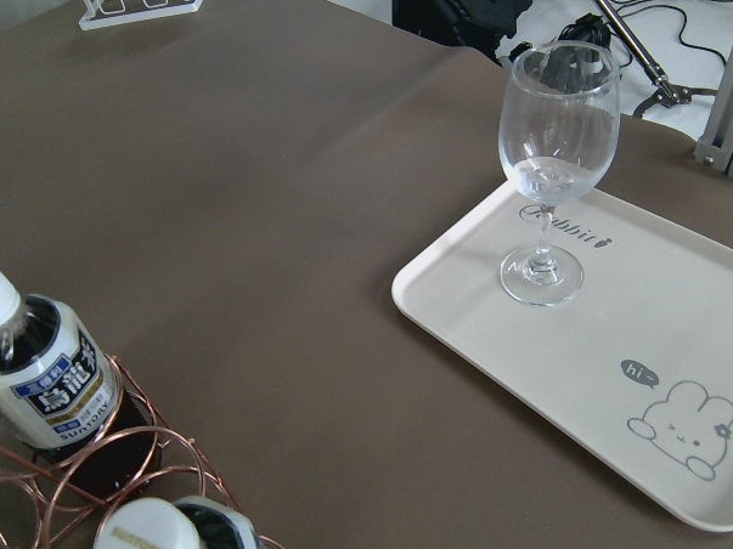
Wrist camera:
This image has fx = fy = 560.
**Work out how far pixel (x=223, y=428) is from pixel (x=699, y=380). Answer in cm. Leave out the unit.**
36.1

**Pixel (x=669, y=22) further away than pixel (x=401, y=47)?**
Yes

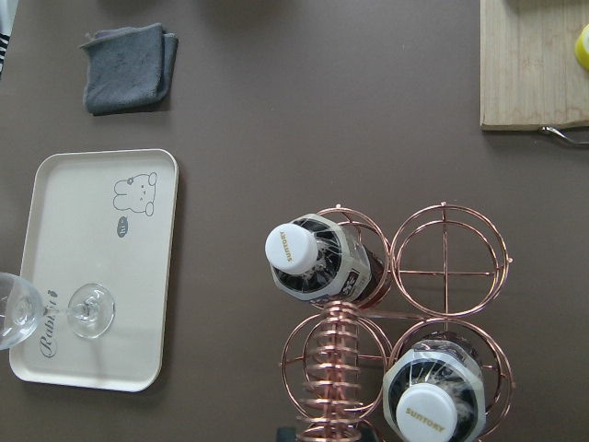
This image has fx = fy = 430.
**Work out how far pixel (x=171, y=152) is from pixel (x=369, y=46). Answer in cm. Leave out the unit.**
29.2

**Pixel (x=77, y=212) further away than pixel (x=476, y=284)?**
Yes

